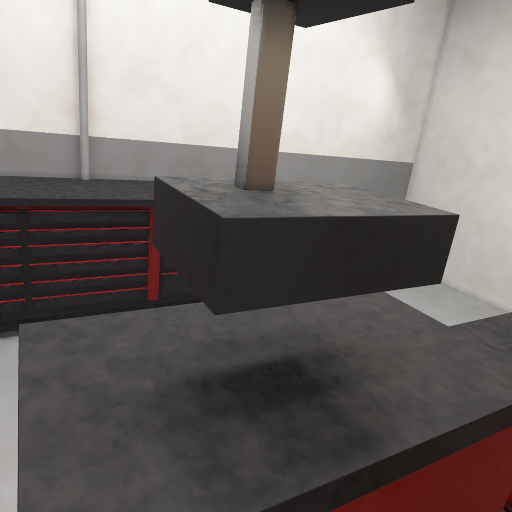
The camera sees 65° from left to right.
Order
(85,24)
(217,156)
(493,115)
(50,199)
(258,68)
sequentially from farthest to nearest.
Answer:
(493,115), (217,156), (85,24), (50,199), (258,68)

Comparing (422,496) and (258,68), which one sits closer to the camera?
(258,68)

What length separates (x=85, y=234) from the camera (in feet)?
8.44

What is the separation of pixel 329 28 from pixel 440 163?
1.94 m

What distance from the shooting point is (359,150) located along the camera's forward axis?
4.40 m

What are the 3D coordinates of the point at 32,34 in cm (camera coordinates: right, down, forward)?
(-150.8, -149.5, 271.1)

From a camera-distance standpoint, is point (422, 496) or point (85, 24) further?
point (85, 24)

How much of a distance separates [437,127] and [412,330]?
426.6cm

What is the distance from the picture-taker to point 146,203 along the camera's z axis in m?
2.67

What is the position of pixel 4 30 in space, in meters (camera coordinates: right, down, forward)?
(-1.650, -1.479, 2.635)

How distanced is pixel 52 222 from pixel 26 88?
107.6cm

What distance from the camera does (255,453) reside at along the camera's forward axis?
56.6 cm

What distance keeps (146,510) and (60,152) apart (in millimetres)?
3079

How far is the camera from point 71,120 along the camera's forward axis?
2.99 metres

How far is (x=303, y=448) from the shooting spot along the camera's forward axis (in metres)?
0.58

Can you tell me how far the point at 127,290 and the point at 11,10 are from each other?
198.0 centimetres

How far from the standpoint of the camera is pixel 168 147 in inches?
133.62

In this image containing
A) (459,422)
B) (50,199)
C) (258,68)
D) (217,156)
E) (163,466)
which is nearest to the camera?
(163,466)

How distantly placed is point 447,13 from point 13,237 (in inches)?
187.32

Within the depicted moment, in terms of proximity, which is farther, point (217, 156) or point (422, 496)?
point (217, 156)

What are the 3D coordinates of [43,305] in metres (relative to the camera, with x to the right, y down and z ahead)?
(-1.371, 0.319, 2.592)

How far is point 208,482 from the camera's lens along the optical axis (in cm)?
51.2

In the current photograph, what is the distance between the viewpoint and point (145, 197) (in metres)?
2.72
